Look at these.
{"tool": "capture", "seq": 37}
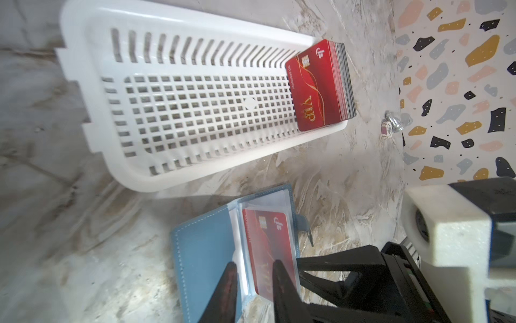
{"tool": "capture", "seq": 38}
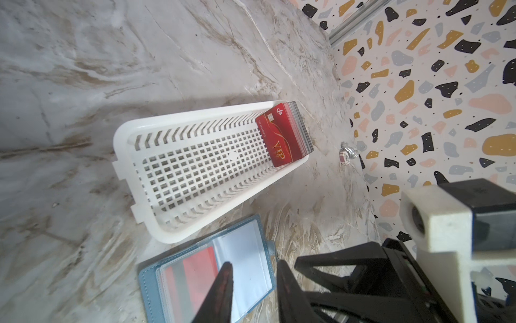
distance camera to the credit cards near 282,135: 29.0 cm
